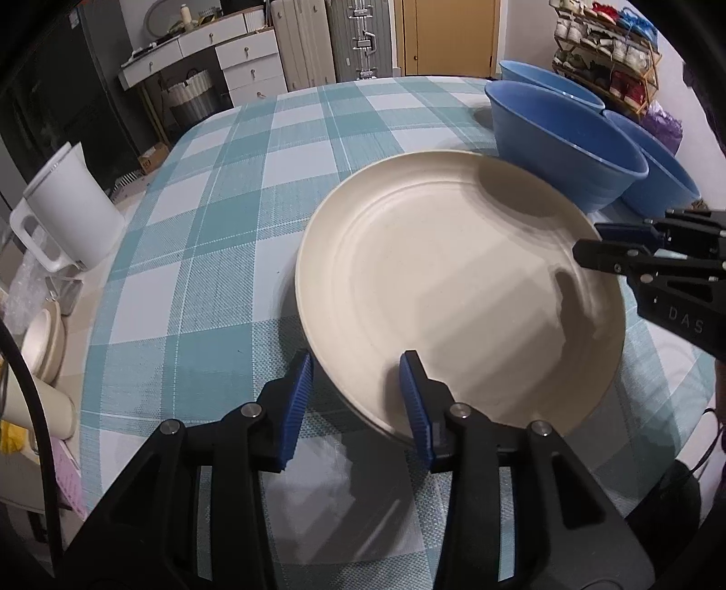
Prompt: From the camera, how far is the point at (461, 512)? [m] Round it. Digits only.
Response: 0.04

Prompt: I want to know how far the point at (138, 399) is from the camera. [m] Round it. Digits only.
Response: 0.16

Prompt: From the camera's viewpoint, is the point at (244, 371) closer in than the point at (188, 439)? Return a boolean.
Response: False

Prompt: How far from the camera would you say the point at (273, 322) is? [m] Round it. Digits only.
Response: 0.19

Prompt: Please compare the point at (169, 223) and the point at (356, 70) and say which is nearer to the camera.
Response: point at (169, 223)

Prompt: Checking: how far is the point at (273, 322) from the point at (244, 371)? [m] Round it. Digits only.
Response: 0.04

Prompt: Estimate the distance that separates the point at (169, 223) and the point at (461, 512). [m] Round it. Digits only.
Response: 0.36

